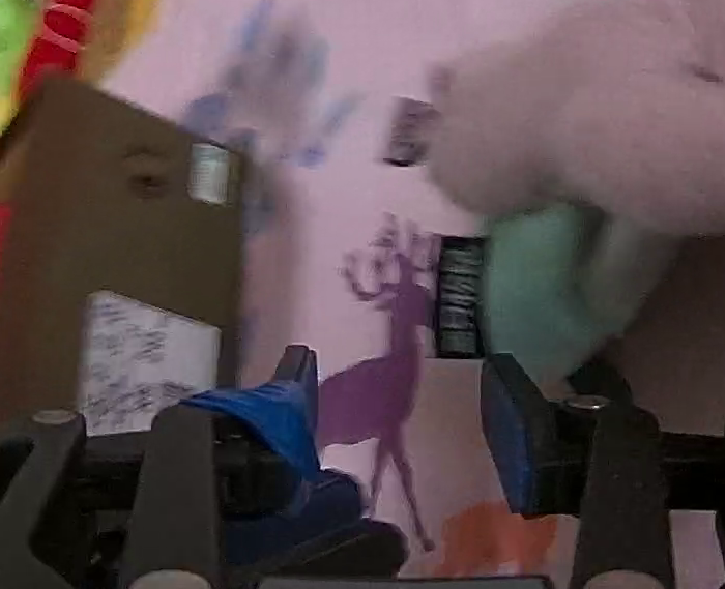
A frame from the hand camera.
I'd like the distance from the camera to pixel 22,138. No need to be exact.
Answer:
34 centimetres.
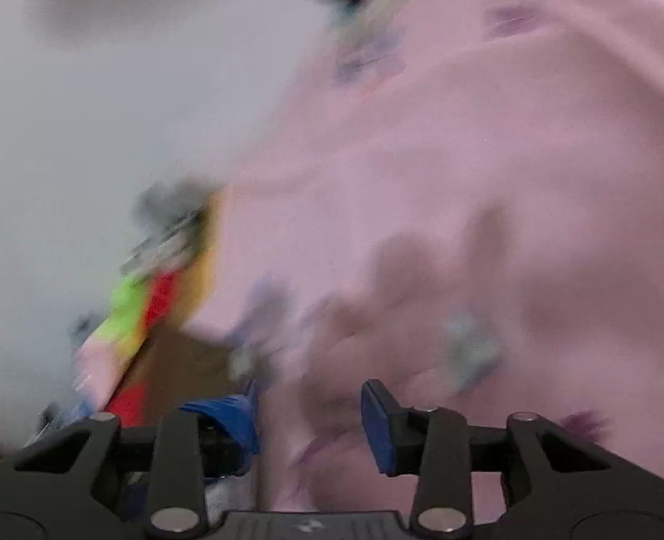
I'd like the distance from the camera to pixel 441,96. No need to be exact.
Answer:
32 centimetres.
